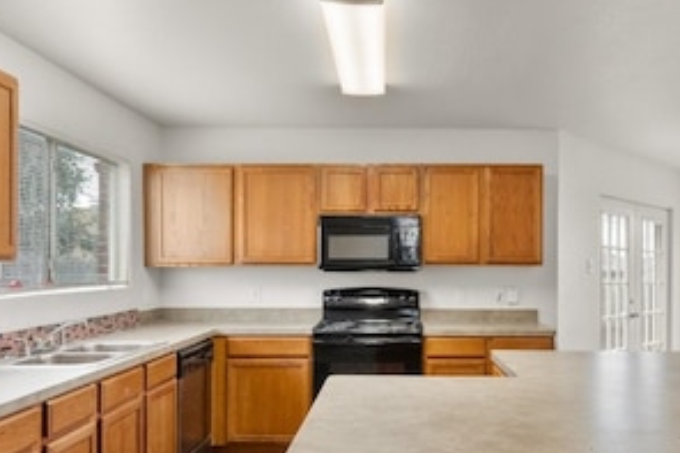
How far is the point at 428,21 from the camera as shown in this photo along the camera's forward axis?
297 cm

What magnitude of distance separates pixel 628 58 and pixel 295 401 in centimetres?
304

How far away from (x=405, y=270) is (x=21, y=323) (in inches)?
99.2

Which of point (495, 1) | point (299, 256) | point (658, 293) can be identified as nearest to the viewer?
point (495, 1)

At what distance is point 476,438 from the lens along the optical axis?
1.50m

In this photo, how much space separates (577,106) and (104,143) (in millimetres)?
3230

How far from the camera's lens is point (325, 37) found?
3.22 meters

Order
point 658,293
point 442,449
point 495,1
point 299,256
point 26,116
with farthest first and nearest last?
point 658,293 > point 299,256 > point 26,116 > point 495,1 > point 442,449

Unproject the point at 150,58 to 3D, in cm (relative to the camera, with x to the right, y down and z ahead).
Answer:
(-100, -89, 364)

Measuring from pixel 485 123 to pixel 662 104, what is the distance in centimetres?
128

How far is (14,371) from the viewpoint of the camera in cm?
281

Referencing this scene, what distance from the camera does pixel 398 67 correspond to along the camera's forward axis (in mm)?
3641

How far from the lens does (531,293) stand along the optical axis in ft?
16.0

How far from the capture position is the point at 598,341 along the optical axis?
5.30 meters

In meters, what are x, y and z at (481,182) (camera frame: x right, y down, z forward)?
(1.10, -0.31, 4.68)

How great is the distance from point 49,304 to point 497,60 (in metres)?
2.82

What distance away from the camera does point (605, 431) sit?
1522 mm

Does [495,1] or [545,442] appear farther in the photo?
[495,1]

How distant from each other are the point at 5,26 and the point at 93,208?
1423 mm

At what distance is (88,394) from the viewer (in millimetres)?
2775

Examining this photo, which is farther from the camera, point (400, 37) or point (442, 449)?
point (400, 37)

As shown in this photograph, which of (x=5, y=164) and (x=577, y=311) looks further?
(x=577, y=311)

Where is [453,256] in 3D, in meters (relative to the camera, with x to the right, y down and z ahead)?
(0.89, 0.24, 4.68)
